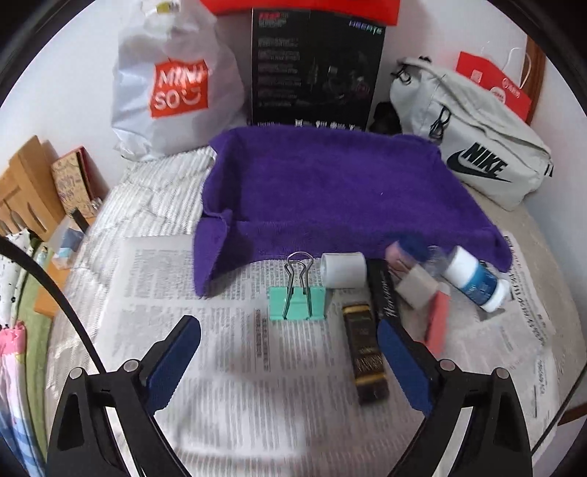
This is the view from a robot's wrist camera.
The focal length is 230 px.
Tell me which of pixel column 243, row 199 and pixel column 398, row 82 is more distant from the lens.
A) pixel column 243, row 199 B) pixel column 398, row 82

B)

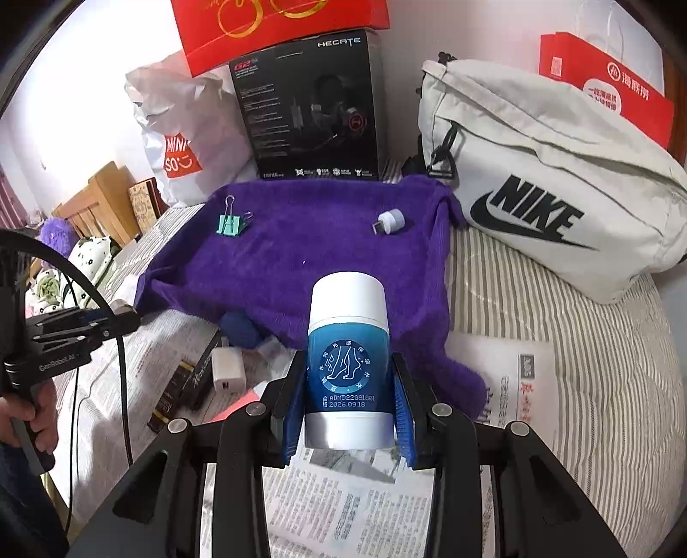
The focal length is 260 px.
Tell me which of pixel column 444, row 412 and pixel column 214, row 225 is more distant from the lens.
A) pixel column 444, row 412 B) pixel column 214, row 225

B)

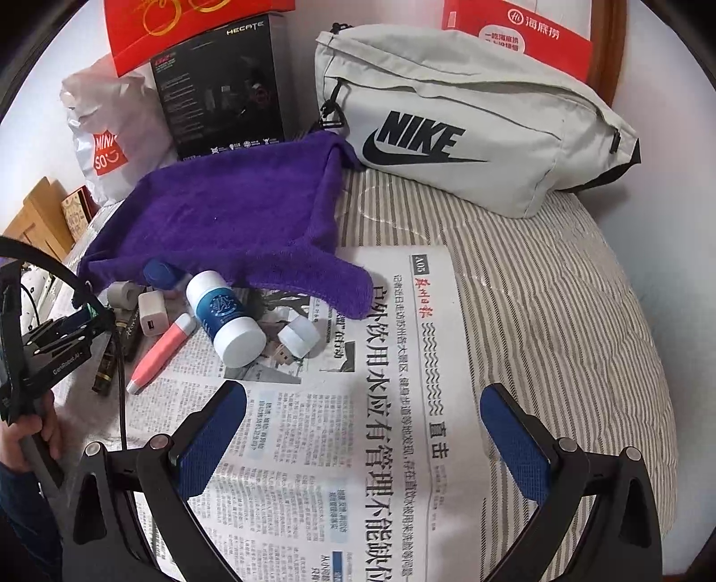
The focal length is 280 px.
Tell me which of pixel column 234, row 446 and pixel column 537, row 237 is more distant from the lens.
A) pixel column 234, row 446 B) pixel column 537, row 237

B)

